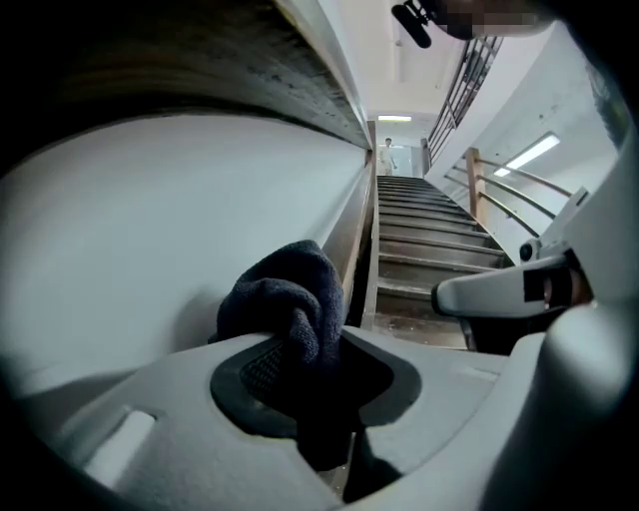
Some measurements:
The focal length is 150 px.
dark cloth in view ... Yes.
